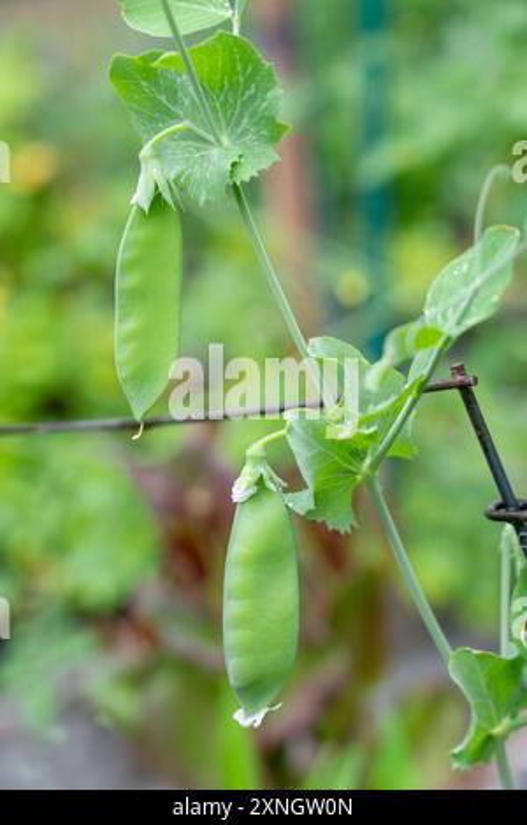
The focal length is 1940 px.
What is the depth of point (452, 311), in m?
0.556
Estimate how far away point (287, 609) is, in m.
0.568
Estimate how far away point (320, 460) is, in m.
0.581
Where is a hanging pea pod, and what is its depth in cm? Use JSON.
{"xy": [260, 602], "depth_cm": 56.8}
